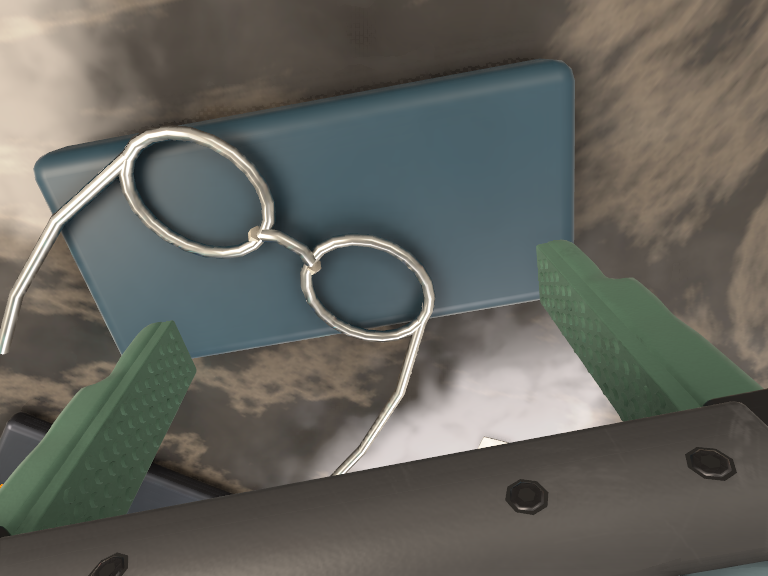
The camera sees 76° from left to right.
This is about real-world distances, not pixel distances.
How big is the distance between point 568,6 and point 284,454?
252 millimetres

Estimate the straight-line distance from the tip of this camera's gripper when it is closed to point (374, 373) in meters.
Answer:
0.109

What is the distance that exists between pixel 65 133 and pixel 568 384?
10.28 inches

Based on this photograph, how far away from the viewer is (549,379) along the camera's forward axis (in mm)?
261

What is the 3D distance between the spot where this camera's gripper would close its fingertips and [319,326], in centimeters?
6.0

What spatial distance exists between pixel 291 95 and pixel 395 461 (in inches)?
7.91

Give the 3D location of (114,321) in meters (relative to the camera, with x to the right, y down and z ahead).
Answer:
(-0.111, 0.014, 0.203)

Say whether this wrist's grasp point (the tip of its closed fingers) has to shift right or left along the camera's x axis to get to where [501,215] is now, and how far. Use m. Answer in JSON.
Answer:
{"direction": "right", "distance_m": 0.053}

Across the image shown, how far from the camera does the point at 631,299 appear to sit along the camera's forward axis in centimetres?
10.8

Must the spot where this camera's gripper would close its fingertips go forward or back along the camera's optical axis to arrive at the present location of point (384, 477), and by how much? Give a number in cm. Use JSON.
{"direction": "back", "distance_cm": 8.9}

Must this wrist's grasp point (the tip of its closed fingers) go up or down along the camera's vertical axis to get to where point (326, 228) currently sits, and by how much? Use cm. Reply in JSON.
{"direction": "up", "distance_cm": 3.0}

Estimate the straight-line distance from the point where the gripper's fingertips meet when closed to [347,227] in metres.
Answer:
0.048

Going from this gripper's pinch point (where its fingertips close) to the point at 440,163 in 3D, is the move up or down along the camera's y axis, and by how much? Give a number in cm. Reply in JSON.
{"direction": "up", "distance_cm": 5.2}

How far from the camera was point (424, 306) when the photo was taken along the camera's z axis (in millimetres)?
199

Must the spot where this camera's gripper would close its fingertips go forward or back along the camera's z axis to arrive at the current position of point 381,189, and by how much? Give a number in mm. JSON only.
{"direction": "forward", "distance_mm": 31}

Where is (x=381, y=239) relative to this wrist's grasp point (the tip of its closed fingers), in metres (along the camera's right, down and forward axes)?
(0.007, -0.025, 0.032)

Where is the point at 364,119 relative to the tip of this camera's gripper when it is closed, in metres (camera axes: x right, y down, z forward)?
(0.001, -0.066, 0.020)

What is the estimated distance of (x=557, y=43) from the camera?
0.190 metres

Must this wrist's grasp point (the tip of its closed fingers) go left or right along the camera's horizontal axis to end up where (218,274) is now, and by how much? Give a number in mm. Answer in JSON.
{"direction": "left", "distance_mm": 58}

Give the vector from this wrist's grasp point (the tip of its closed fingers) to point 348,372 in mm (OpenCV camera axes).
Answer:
(-10, 37, 101)
